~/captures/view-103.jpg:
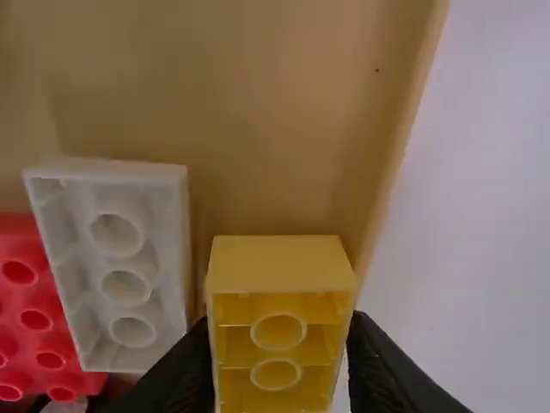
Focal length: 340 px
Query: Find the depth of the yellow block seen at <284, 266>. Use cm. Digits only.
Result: 7.3
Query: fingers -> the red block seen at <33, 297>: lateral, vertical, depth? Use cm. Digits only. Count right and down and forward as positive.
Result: -6.5, -1.4, -0.2
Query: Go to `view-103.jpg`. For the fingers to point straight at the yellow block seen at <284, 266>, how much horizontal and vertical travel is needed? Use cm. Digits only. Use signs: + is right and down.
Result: 0.0, -3.0
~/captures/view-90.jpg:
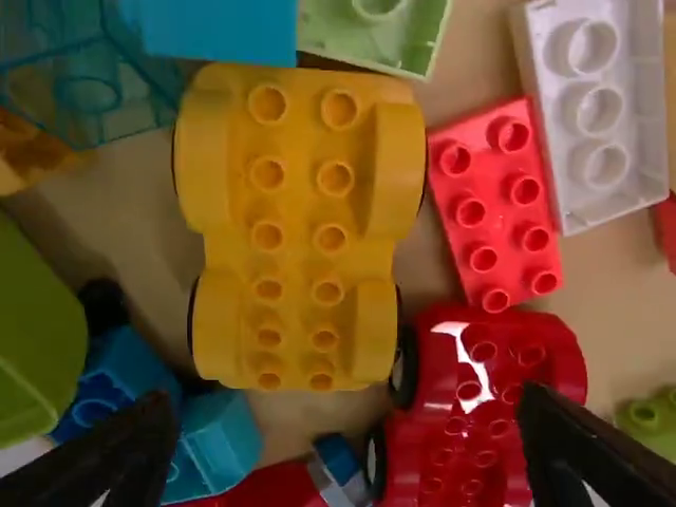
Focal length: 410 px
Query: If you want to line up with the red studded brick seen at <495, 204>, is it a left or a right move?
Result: right
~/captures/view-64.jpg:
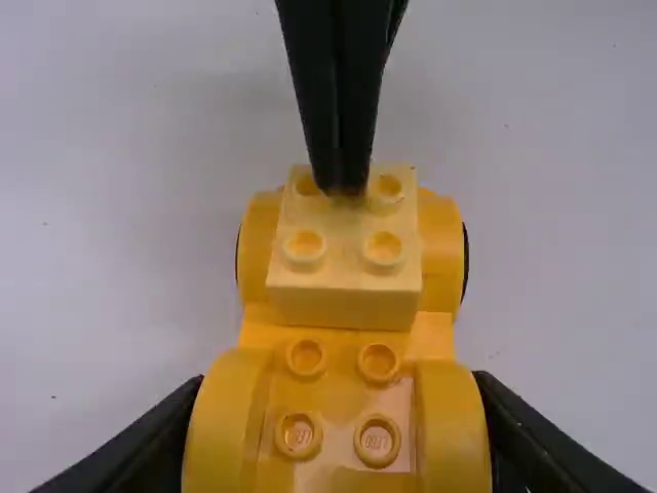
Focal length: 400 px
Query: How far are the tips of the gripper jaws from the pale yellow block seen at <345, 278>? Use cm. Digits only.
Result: 3.0
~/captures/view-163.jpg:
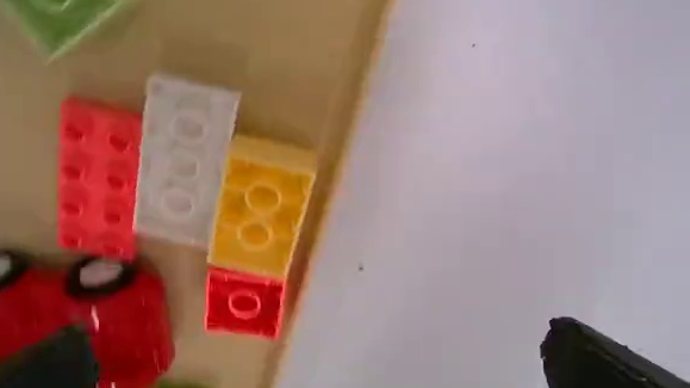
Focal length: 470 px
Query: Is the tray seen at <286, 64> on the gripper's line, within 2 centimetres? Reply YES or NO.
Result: NO
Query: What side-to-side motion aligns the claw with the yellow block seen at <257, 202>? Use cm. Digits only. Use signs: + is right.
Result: -2.2
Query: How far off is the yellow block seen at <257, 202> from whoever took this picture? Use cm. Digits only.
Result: 16.0
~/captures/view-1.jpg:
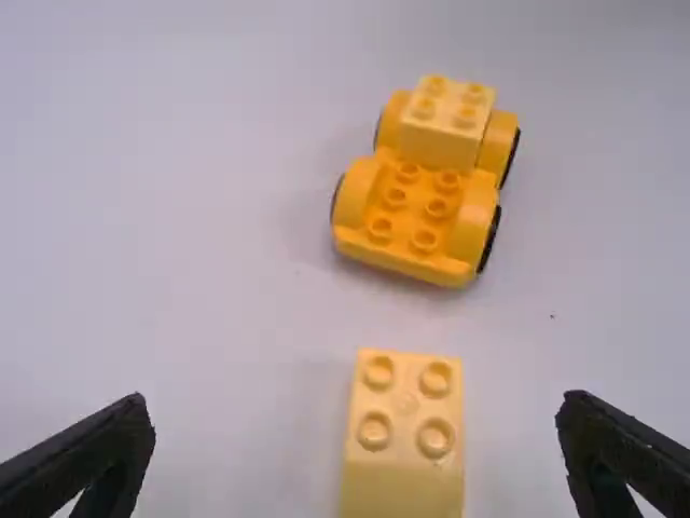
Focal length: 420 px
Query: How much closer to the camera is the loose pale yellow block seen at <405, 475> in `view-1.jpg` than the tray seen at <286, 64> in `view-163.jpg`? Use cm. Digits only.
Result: 5.5
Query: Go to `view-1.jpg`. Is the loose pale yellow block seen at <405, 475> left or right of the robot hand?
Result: right
